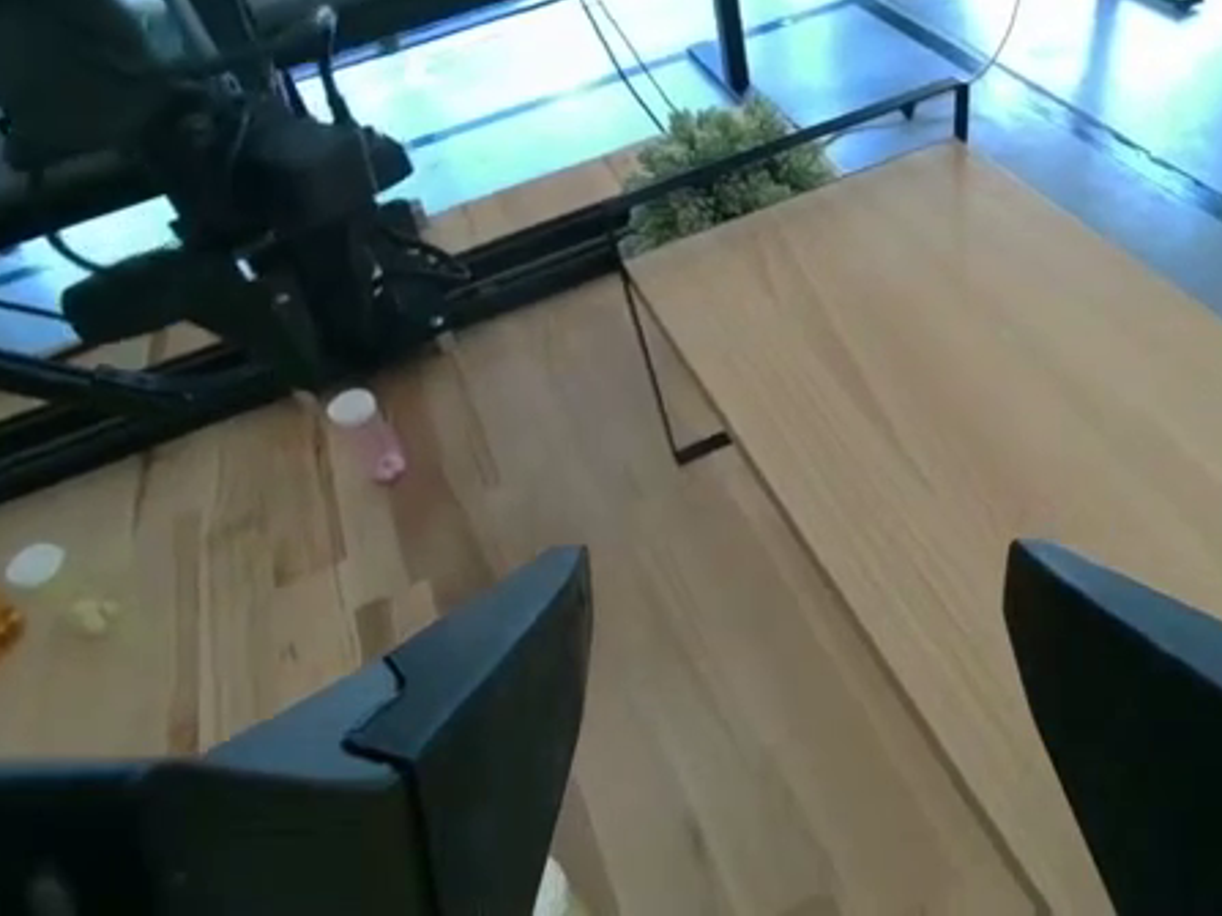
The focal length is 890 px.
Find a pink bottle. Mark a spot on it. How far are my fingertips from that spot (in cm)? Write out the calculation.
Where the fingertips would meet: at (816, 577), depth ≈ 10.9 cm
Pink bottle: at (356, 414), depth ≈ 53.0 cm
Forward = object depth - fingertip depth = 53.0 - 10.9 = 42.1 cm
Right of the fingertips ≈ -23.5 cm
Down from the fingertips ≈ -2.6 cm
Straight-line distance = sqrt(forward^2 + right^2 + down^2) = sqrt(42.1^2 + (-23.5)^2 + (-2.6)^2) = 48.3 cm
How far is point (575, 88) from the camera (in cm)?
276.9
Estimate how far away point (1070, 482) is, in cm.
30.8
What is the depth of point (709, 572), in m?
0.481
